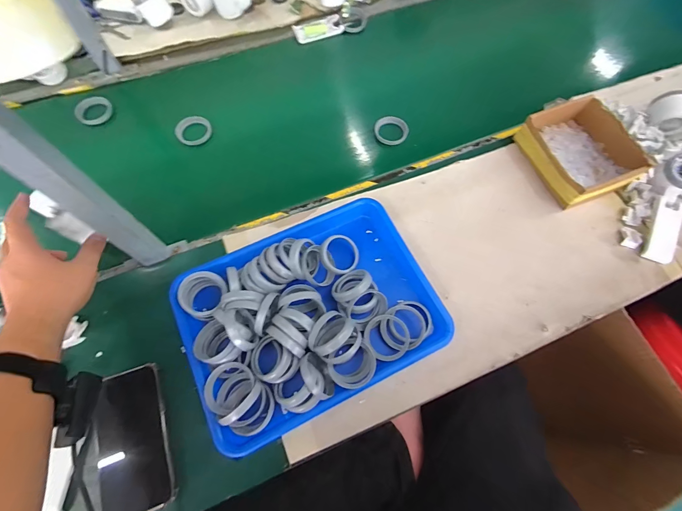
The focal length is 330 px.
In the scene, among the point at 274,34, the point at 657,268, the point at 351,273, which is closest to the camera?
the point at 351,273

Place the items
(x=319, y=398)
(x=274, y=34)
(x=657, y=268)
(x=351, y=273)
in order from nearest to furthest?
(x=319, y=398)
(x=351, y=273)
(x=657, y=268)
(x=274, y=34)

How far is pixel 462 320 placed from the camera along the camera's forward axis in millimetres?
472

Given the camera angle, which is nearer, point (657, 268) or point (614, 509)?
point (657, 268)

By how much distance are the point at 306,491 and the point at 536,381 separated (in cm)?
95.8

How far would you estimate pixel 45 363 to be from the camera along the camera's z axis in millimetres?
321

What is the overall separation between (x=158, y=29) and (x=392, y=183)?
0.63 metres

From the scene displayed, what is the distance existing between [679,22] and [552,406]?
52.22 inches

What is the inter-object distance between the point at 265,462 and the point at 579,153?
723 millimetres

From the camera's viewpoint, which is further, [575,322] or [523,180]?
[523,180]

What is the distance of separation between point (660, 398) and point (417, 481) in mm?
594

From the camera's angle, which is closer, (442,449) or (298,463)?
(298,463)

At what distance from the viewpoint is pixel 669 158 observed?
1.818 feet

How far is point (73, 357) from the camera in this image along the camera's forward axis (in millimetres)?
439

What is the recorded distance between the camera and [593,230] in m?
0.55

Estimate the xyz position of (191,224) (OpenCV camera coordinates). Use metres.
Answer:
(-0.352, -0.072, 0.764)

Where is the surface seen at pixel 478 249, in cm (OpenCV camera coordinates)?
(22.0, -1.0, 52.2)

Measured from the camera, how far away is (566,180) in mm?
534

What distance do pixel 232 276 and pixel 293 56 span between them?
556 millimetres

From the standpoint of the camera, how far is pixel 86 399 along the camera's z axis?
358 millimetres

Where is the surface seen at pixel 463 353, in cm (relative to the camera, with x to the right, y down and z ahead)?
(16.9, 13.6, 45.0)

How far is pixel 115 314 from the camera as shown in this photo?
0.47 metres

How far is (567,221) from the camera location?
0.55m
